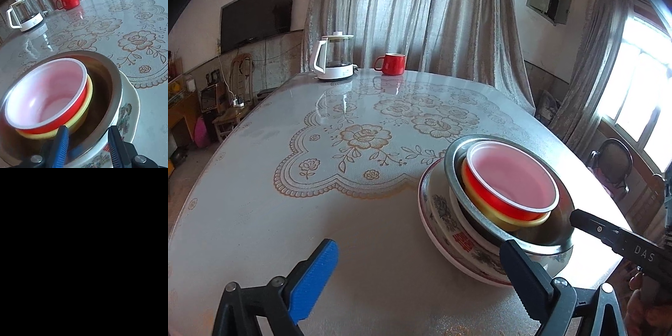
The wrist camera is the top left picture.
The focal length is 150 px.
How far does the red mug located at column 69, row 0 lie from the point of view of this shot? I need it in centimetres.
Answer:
The camera is 68.6 cm from the red mug located at column 69, row 0.
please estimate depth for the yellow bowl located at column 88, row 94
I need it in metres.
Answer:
0.163 m from the camera.
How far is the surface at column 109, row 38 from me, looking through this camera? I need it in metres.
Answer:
Around 0.367 m.
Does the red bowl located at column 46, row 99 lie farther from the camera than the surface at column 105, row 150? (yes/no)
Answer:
yes
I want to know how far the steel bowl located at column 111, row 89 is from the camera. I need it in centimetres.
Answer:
It's roughly 15.4 cm from the lens.
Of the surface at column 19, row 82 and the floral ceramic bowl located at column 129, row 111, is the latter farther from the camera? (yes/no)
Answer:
no
